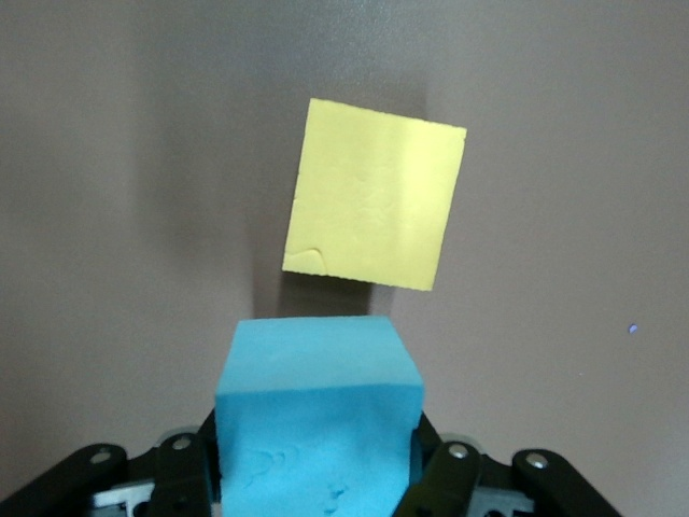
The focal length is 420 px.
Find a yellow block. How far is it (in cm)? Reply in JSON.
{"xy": [374, 193], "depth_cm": 15.6}
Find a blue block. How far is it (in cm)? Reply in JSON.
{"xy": [317, 415], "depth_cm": 11.6}
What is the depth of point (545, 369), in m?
0.243
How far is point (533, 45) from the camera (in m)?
0.207
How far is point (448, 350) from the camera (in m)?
0.236
